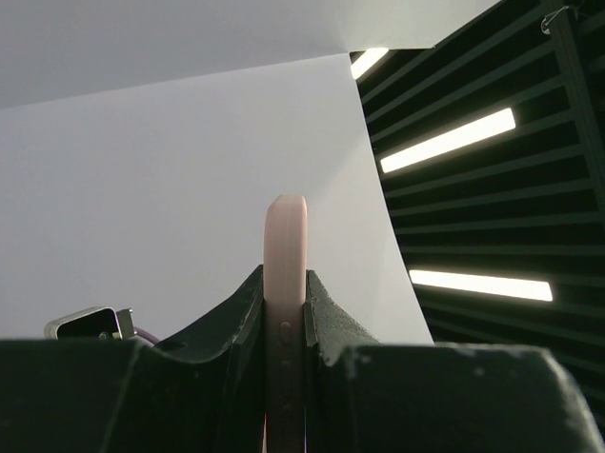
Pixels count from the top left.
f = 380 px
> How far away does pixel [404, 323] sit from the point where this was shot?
Roughly 97 cm
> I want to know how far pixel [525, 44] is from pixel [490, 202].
Roughly 82 cm
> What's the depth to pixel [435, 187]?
Roughly 253 cm
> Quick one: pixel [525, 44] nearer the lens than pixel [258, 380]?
No
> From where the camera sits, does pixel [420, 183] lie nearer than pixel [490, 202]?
No
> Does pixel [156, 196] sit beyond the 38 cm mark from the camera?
Yes
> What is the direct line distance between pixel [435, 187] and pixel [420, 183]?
Roughly 15 cm
